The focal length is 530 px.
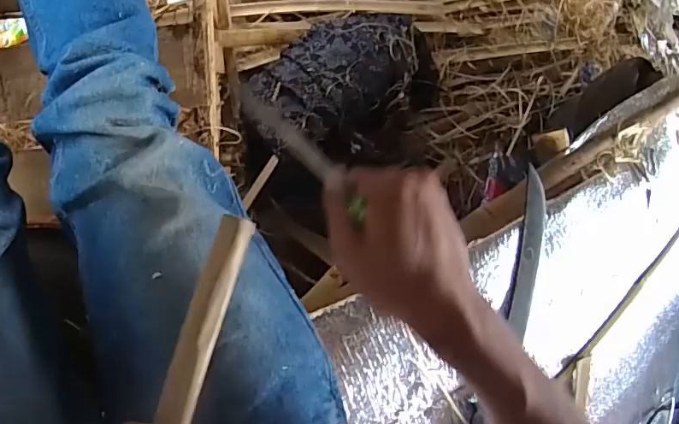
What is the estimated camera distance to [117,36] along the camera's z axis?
37.3 centimetres

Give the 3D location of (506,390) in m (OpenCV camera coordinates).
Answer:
(0.104, 0.099, 0.290)

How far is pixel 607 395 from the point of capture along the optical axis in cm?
66.3

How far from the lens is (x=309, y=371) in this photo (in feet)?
1.228

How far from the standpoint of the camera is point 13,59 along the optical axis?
18.43 inches

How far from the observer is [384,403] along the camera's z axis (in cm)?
50.4

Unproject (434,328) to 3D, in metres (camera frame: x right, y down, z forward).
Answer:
(0.054, 0.061, 0.284)

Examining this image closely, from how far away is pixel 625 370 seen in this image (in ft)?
2.247

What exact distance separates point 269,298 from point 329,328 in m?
0.133

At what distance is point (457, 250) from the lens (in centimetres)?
30.2

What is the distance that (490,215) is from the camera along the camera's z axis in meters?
0.592

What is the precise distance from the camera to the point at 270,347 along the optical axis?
34.9 cm

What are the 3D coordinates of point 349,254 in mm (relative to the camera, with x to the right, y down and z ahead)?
(6, 23, 290)
